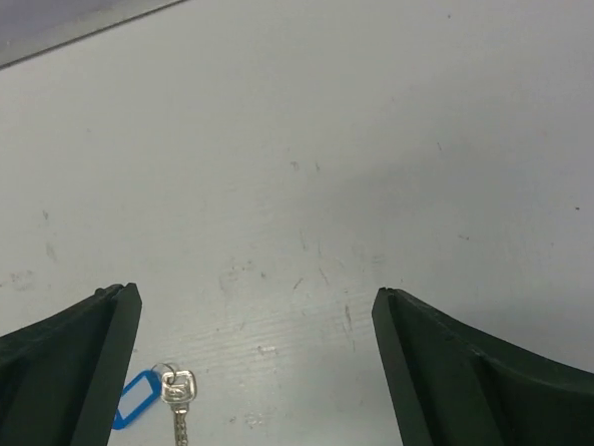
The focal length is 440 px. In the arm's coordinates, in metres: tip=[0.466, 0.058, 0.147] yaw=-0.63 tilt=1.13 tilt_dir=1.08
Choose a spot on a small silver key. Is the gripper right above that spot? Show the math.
Small silver key: pixel (177, 381)
Going straight down, the gripper lands at: (321, 317)
Gap right in the picture ~ -0.100 m
Gap up in the picture ~ -0.041 m
Picture right, in the arm's axes = (cos(yaw), sin(yaw)) = (cos(-0.63), sin(-0.63)) = (0.808, -0.589)
Picture up, in the arm's axes = (-sin(yaw), cos(yaw)) = (0.589, 0.808)
Move = gap right * picture right + gap up * picture up = -0.100 * (0.808, -0.589) + (-0.041) * (0.589, 0.808) = (-0.105, 0.026) m
Goal = tip + move = (0.466, 0.058) + (-0.105, 0.026) = (0.361, 0.084) m
Length of the move = sqrt((-0.105)**2 + 0.026**2) = 0.108 m
Lined up (within 0.02 m)? 0.108 >= 0.02, so no
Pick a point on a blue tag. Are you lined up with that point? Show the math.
Blue tag: pixel (141, 391)
Going straight down, the gripper lands at: (321, 317)
Gap right in the picture ~ -0.126 m
Gap up in the picture ~ -0.048 m
Picture right, in the arm's axes = (cos(yaw), sin(yaw)) = (cos(-0.63), sin(-0.63)) = (0.808, -0.589)
Picture up, in the arm's axes = (-sin(yaw), cos(yaw)) = (0.589, 0.808)
Move = gap right * picture right + gap up * picture up = -0.126 * (0.808, -0.589) + (-0.048) * (0.589, 0.808) = (-0.130, 0.035) m
Goal = tip + move = (0.466, 0.058) + (-0.130, 0.035) = (0.336, 0.093) m
Length of the move = sqrt((-0.130)**2 + 0.035**2) = 0.135 m
Lined up (within 0.02 m)? 0.135 >= 0.02, so no
